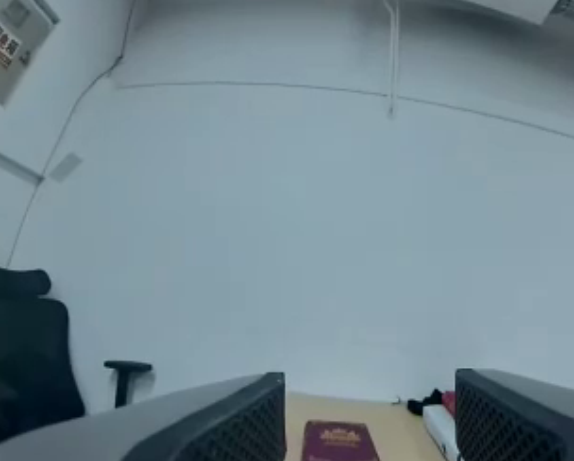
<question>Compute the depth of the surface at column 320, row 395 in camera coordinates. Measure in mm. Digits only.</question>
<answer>984</answer>
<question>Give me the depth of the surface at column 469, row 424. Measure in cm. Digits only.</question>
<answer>6.9</answer>
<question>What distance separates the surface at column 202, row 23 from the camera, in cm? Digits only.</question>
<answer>161.7</answer>
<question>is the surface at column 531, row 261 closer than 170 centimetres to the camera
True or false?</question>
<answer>True</answer>
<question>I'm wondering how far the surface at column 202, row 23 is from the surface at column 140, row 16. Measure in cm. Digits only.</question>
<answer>52.9</answer>
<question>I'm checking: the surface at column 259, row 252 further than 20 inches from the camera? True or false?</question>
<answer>True</answer>
